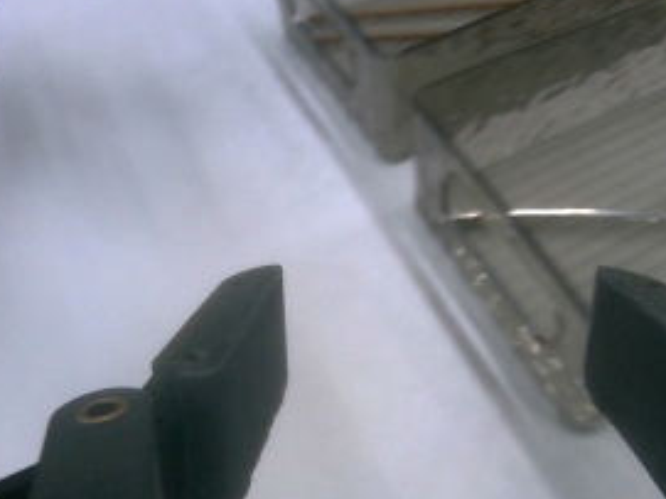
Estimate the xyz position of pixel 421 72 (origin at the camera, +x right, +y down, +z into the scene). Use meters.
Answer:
(0.044, -0.086, 0.260)

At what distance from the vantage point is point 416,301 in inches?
10.47

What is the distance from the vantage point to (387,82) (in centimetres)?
26.4

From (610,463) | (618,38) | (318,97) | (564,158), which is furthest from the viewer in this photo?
(318,97)

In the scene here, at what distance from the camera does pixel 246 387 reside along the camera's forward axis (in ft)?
0.252

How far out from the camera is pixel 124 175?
1.092 ft

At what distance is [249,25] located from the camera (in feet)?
1.303

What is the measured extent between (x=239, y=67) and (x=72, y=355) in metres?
0.213

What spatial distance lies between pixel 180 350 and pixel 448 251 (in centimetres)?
21.5

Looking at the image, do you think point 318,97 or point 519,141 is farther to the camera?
point 318,97

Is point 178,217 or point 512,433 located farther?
point 178,217

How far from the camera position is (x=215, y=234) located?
0.302 m

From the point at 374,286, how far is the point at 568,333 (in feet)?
0.356

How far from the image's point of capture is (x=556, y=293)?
0.183m

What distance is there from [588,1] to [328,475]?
0.271 metres

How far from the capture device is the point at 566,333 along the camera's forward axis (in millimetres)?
189

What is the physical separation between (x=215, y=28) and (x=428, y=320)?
0.896 ft

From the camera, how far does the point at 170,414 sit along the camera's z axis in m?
0.068

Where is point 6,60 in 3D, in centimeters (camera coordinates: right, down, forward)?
(-22.7, -13.2, 40.1)

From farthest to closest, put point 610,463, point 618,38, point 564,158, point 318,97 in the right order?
point 318,97 → point 564,158 → point 618,38 → point 610,463

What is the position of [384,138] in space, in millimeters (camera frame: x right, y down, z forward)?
(30, -62, 300)

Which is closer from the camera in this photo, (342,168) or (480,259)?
(480,259)

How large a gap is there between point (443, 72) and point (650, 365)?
21.5 centimetres
